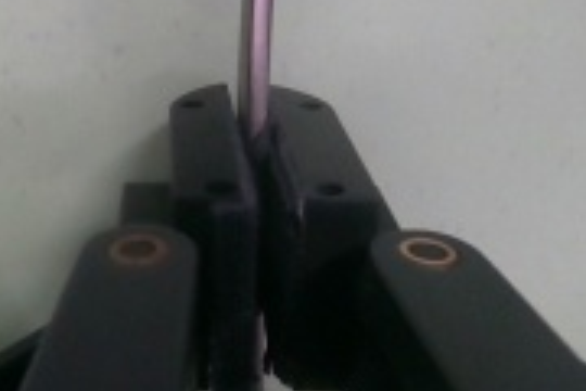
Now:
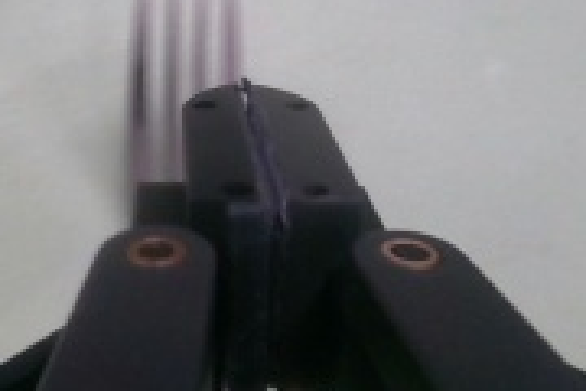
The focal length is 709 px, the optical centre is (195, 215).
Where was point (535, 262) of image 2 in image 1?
out of view
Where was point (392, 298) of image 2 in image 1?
on the gripper
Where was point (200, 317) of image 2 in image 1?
on the gripper
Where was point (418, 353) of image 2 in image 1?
on the gripper
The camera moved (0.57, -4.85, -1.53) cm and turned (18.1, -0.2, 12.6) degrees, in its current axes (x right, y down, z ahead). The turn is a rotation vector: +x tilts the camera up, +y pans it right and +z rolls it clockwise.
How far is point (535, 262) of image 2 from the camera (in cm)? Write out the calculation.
Same point in image 1: out of view, so can't triangulate
Estimated depth ≈ 15.5 cm
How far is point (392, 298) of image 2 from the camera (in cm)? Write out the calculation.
Same point in image 1: it moves with the camera, so can't triangulate
Estimated depth ≈ 7.3 cm
